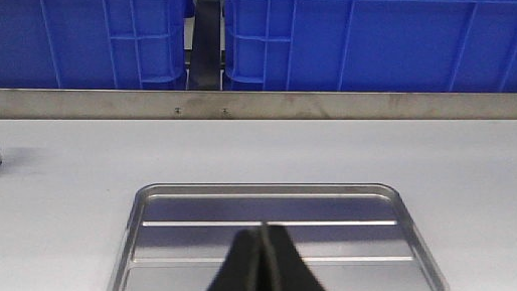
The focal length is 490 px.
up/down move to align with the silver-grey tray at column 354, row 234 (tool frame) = 15.2 centimetres down
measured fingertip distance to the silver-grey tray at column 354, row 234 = 30.4 centimetres
